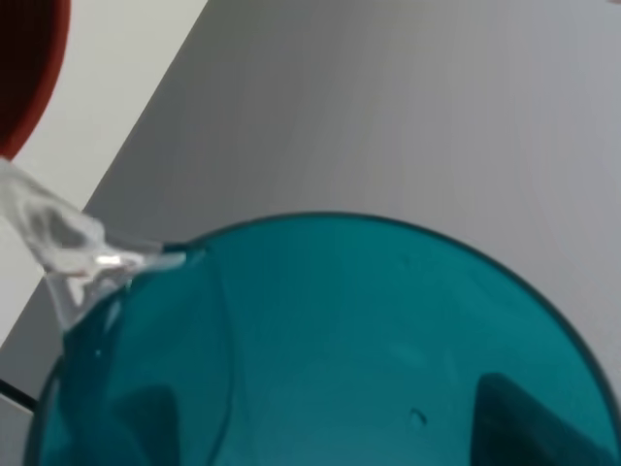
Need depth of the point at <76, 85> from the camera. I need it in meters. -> ~0.23 meters
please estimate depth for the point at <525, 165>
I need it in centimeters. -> ~39 centimeters
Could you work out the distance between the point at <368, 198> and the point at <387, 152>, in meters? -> ~0.03 meters
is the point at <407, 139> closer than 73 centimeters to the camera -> yes
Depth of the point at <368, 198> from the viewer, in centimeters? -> ~39 centimeters
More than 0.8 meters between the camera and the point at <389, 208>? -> no
